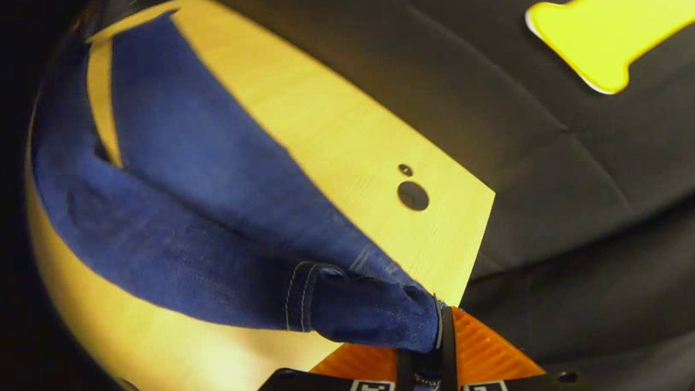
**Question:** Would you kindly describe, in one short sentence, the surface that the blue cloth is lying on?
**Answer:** The blue cloth is lying on a pale, wood-like flat surface.

**Question:** For my depth test, please say which of the point at (514, 58) and the table seen at (355, 131) is the farther object.
**Answer:** the table seen at (355, 131)

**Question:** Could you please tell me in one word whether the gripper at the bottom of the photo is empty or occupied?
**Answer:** Occupied

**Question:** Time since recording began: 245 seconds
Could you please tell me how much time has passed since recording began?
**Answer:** 245 seconds have passed since recording began.

**Question:** camera distance: the point at (301, 158) less than the point at (389, 123)? Return a boolean.
**Answer:** true

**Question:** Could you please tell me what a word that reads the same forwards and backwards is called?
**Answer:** A palindrome

**Question:** Depth reading at the point at (520, 98) (m)?
**Answer:** 0.321 meters

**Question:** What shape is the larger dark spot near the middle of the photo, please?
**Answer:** Round, slightly oval

